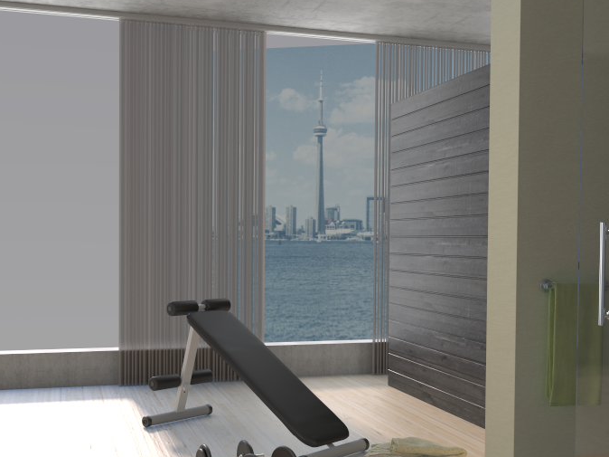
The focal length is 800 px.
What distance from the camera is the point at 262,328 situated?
6.29 meters

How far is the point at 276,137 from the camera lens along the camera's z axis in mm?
36651

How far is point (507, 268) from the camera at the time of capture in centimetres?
282

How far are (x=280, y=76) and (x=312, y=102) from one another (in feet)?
6.29

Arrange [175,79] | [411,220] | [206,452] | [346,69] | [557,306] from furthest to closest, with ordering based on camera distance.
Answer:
[346,69] → [175,79] → [411,220] → [206,452] → [557,306]

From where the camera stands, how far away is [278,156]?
36585 millimetres

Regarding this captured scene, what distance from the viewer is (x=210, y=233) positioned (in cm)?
617

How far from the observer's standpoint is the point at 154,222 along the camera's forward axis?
6.08m

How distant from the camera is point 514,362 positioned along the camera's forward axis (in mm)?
2763

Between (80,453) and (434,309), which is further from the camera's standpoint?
(434,309)

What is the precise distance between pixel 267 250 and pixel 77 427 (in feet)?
105

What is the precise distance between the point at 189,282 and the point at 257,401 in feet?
3.81

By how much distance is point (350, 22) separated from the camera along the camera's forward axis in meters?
6.17

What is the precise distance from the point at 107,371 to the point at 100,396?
454mm

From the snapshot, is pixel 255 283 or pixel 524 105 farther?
pixel 255 283

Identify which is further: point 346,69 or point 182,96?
point 346,69

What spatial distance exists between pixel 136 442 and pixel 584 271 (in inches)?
109

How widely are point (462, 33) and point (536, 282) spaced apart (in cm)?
411

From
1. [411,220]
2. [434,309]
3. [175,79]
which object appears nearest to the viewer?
[434,309]

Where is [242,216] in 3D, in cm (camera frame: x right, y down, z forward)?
(-48, -9, 629)

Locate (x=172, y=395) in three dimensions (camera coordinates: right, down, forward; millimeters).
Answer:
(-940, 1181, 5657)

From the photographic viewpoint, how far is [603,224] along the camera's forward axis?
2292 millimetres

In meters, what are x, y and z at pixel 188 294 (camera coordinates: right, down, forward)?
(-0.89, 0.51, 6.16)
